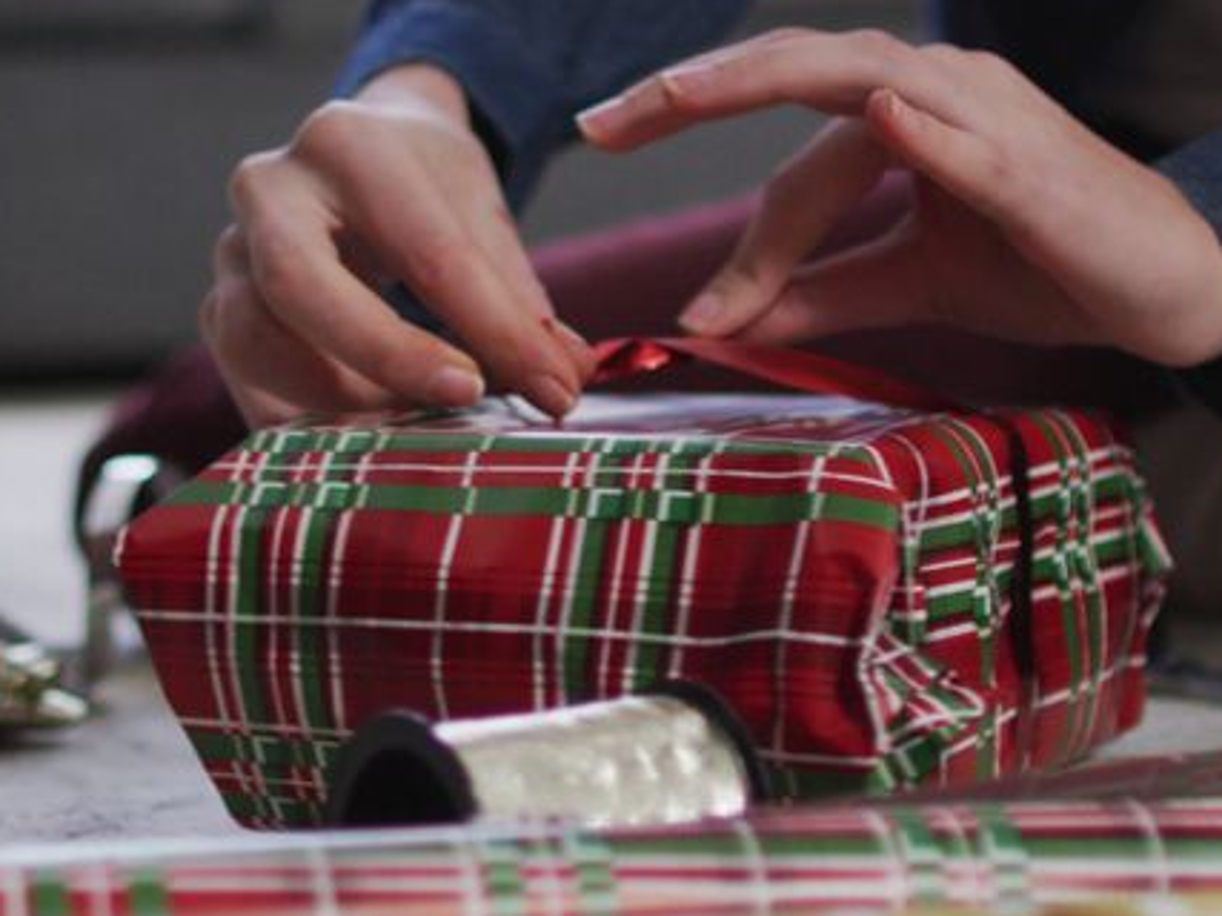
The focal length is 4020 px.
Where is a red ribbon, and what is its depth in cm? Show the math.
Position in the image: (762, 367)
Opposite edges: (596, 347), (968, 405)
Size in the image = sqrt((968 - 596)^2 + (405 - 347)^2) = 376 px
Actual size ≈ 9.8 cm
Depth = focal length * actual size / size in the image = 4020 * 9.8 / 376 = 104.8 cm
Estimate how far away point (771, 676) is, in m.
0.927
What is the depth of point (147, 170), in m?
2.737
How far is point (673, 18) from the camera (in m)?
1.324
